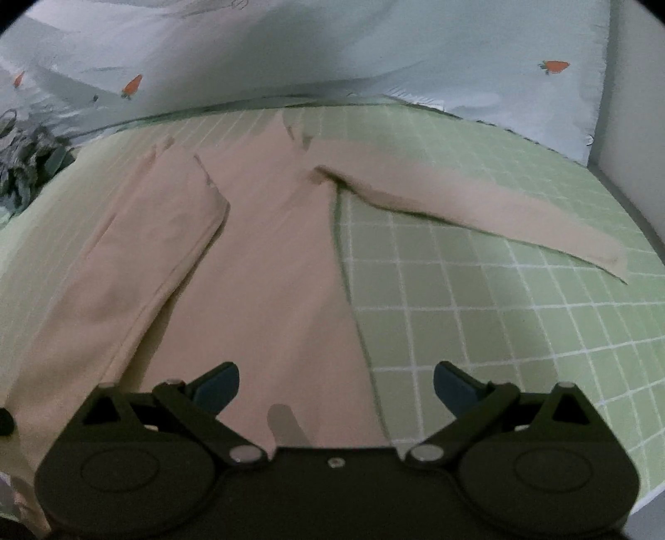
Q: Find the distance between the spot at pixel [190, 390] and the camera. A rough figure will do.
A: 89 millimetres or so.
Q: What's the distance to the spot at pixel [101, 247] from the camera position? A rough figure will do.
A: Its depth is about 254 millimetres.
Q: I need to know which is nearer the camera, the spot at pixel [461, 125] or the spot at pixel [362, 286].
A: Should be the spot at pixel [362, 286].
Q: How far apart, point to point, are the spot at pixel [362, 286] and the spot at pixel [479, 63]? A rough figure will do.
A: 526 millimetres or so.
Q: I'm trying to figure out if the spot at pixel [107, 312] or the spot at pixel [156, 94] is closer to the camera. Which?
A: It looks like the spot at pixel [107, 312] is nearer.
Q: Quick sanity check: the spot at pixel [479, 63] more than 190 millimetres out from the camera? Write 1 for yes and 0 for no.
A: 1
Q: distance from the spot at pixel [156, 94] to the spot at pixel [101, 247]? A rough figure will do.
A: I'd say 406 millimetres.
